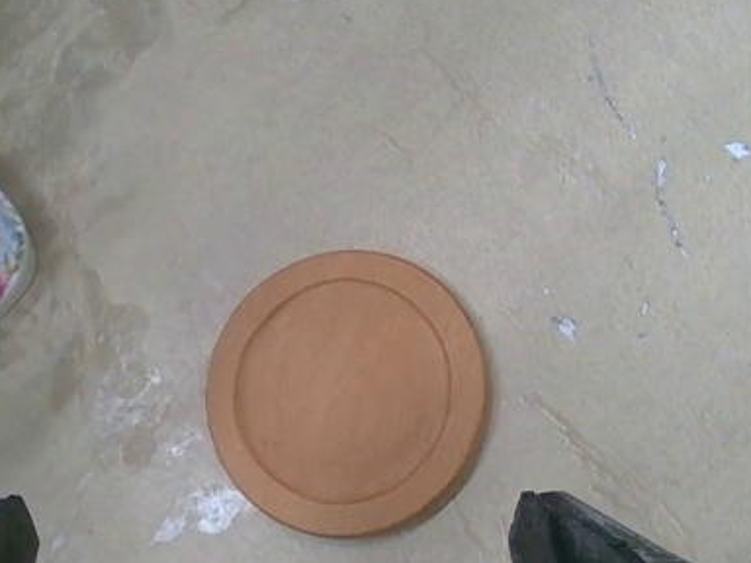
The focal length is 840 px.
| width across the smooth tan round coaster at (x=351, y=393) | 9.0 cm |
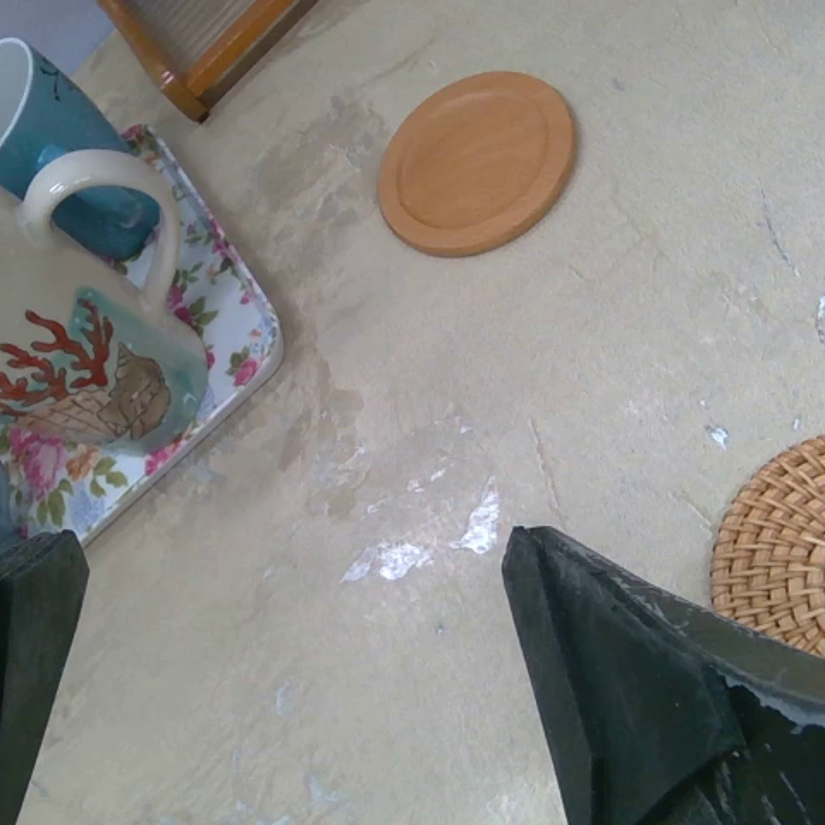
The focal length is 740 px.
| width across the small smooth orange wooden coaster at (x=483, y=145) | 8.9 cm |
